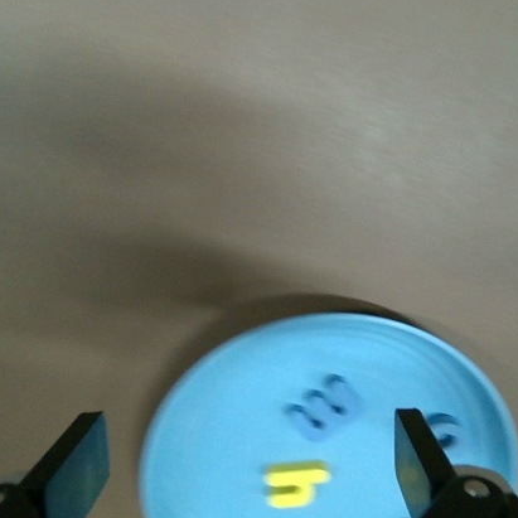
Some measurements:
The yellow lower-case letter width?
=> About 3.3 cm.
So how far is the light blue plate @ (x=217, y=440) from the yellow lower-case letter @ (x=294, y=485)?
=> Estimated: 5.1 cm.
